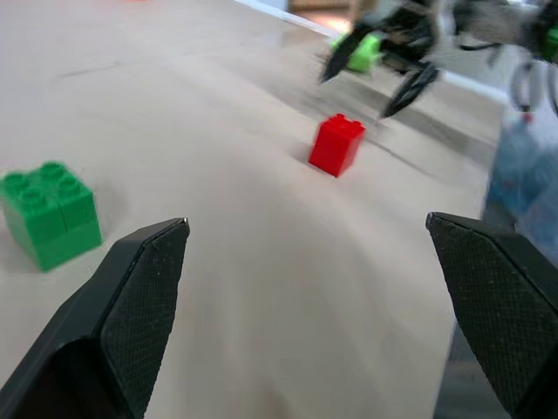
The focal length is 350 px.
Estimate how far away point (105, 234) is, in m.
0.198
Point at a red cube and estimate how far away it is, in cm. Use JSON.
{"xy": [337, 145], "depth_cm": 27.8}
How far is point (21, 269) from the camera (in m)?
0.169
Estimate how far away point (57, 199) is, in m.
0.161
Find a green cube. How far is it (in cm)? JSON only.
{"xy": [49, 211], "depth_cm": 15.6}
